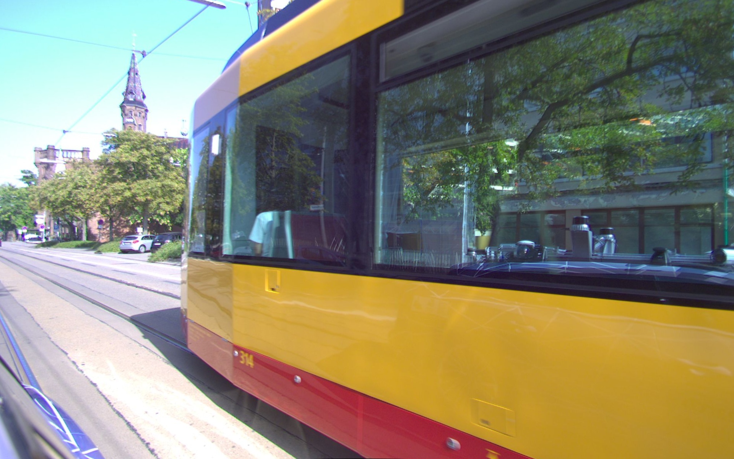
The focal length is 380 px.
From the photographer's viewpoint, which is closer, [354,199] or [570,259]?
[354,199]

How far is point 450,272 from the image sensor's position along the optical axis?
4459 mm

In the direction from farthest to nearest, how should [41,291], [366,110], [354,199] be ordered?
1. [41,291]
2. [354,199]
3. [366,110]

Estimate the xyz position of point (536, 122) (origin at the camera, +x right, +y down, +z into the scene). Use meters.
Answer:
(1.74, -1.02, 3.78)

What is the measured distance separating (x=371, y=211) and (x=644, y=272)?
8.78 feet

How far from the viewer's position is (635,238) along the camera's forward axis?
10.8 ft

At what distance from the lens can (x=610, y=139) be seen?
11.0 feet

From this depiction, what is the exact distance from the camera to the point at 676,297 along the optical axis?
3.14 metres

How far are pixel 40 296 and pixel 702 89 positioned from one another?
1268 centimetres

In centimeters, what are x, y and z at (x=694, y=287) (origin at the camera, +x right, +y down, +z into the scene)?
(239, 42, 273)

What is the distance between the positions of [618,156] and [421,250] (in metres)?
1.98

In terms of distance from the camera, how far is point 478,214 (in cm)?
156

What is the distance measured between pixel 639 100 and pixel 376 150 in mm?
2715

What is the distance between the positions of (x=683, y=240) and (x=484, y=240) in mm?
688

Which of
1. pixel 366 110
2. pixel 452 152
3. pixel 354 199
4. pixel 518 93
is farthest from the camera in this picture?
pixel 452 152

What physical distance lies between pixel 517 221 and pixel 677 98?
2.75 m

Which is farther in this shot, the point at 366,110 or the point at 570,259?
the point at 570,259

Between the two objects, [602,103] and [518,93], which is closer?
[518,93]

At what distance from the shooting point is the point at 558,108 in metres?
3.48

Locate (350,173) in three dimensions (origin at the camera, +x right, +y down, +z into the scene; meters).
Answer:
(-0.06, -0.31, 2.20)

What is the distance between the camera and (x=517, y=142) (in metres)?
1.50

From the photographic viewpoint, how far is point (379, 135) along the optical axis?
2258mm

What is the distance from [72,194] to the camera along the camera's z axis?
156ft
